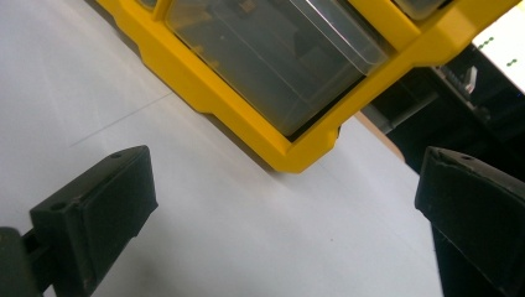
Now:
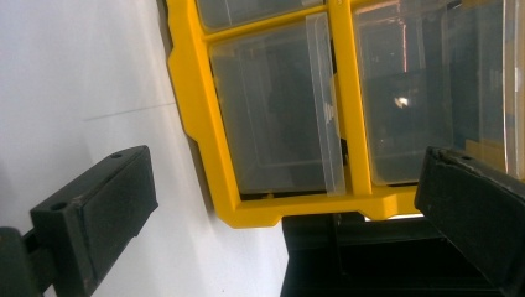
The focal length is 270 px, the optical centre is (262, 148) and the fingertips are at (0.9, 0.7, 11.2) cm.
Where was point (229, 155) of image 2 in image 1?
[254, 109]
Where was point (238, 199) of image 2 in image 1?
[286, 143]
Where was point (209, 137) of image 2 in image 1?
[220, 104]
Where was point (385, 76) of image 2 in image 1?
out of view
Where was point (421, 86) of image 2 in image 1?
out of view
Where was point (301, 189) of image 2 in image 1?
[341, 91]
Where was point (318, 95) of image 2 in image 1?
out of view
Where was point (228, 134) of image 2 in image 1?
[240, 91]
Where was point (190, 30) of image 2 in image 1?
[135, 20]
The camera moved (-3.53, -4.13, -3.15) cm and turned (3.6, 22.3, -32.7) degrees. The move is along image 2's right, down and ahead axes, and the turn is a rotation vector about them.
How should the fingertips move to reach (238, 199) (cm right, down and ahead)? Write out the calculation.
Same point in image 1: (286, 143)
Lens distortion: small
With the camera's turn undone = (286, 143) rotated by (-3.6, -22.3, 32.7) degrees = (178, 143)
Disparity in x = 178 - 238 = -60 px
Pixels from centre = 178 - 262 = -84 px
Depth = (focal length * move right - pixels from centre * move ahead) / disparity = (270 * (-3.53) - (-84) * (-3.15)) / (-60) = (-953.1 - 264.6) / (-60) = -1217.7 / (-60) = 20.3 cm
Right of the camera = (x - centre x) * depth / focal length = (238 - 262) * 20.3 / 270 = -1.8 cm
Down from the camera = (y - centre y) * depth / focal length = (199 - 148) * 20.3 / 270 = 3.8 cm
Offset = (right, down, depth) - fingertips = (-1.8, 3.8, 20.3) - (0.9, 0.7, 11.2) = (-2.7, 3.1, 9.1) cm
Is that point where the fingertips would close? no
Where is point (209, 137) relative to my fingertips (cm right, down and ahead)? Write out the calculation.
Same point in image 1: (220, 104)
Lens distortion: small
With the camera's turn undone = (220, 104) rotated by (-3.6, -22.3, 32.7) degrees = (138, 67)
Disparity in x = 138 - 209 = -71 px
Pixels from centre = 138 - 262 = -124 px
Depth = (focal length * move right - pixels from centre * move ahead) / disparity = (270 * (-3.53) - (-124) * (-3.15)) / (-71) = (-953.1 - 390.6) / (-71) = -1343.7 / (-71) = 18.9 cm
Right of the camera = (x - centre x) * depth / focal length = (209 - 262) * 18.9 / 270 = -3.7 cm
Down from the camera = (y - centre y) * depth / focal length = (137 - 148) * 18.9 / 270 = -0.8 cm
Offset = (right, down, depth) - fingertips = (-3.7, -0.8, 18.9) - (0.9, 0.7, 11.2) = (-4.6, -1.5, 7.7) cm
Is that point where the fingertips would close? no
